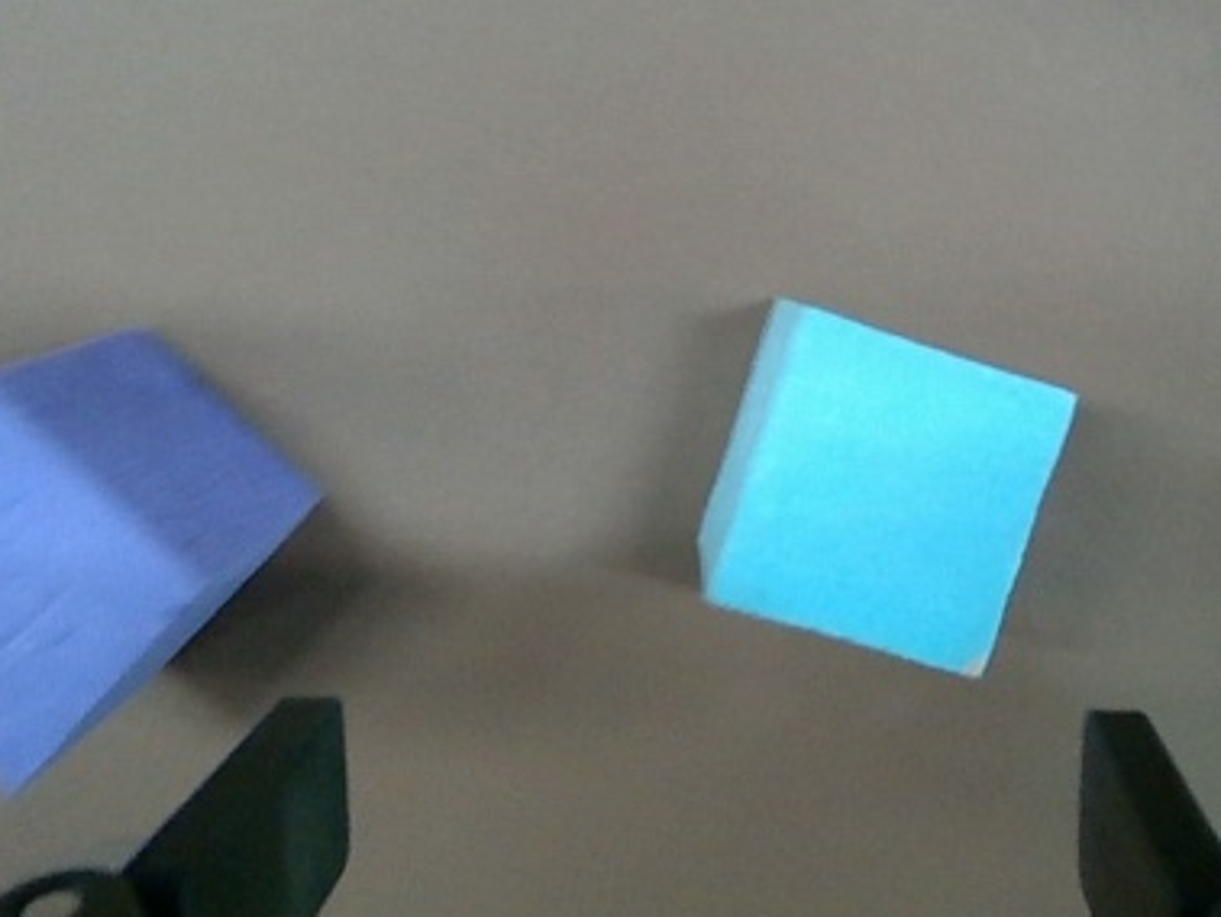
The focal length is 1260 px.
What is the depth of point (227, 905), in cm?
11.9
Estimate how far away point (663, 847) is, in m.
0.321
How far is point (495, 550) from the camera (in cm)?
30.4
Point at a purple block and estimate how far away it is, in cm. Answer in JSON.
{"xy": [43, 544], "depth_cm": 23.6}
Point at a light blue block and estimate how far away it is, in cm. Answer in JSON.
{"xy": [893, 531], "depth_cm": 24.1}
